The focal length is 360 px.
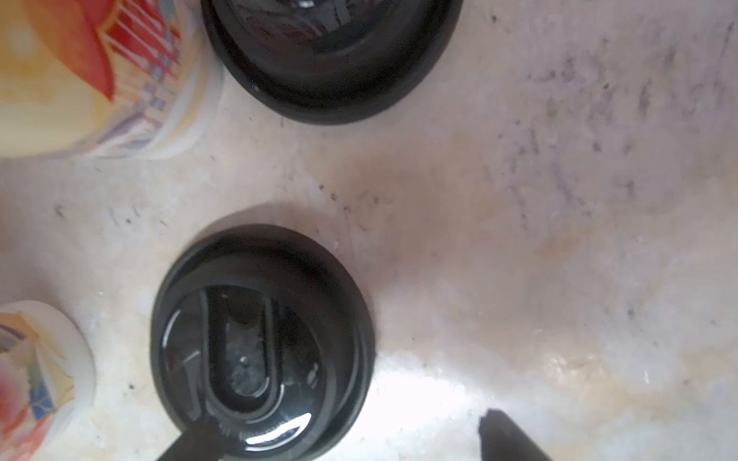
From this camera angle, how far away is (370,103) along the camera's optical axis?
0.121 m

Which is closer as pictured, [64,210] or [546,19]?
[546,19]

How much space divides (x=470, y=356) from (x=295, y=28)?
12.1cm

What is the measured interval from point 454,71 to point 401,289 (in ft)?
0.238

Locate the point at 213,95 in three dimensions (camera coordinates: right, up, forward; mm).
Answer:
(-57, 46, 127)

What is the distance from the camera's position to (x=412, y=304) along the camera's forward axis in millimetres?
132

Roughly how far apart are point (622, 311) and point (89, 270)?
8.16 inches

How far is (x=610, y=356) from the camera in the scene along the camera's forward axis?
12.7 centimetres

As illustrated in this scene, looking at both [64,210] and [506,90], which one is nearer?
[506,90]

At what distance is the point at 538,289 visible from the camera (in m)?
0.127

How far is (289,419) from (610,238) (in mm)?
120

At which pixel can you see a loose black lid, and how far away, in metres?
(263, 342), 0.116 metres

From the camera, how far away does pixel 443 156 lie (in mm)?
126

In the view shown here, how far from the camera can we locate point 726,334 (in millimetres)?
123

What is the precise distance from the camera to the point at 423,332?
133 millimetres

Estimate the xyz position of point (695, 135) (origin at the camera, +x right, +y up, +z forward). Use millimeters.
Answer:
(101, 27, 118)

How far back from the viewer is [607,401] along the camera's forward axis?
0.422 ft
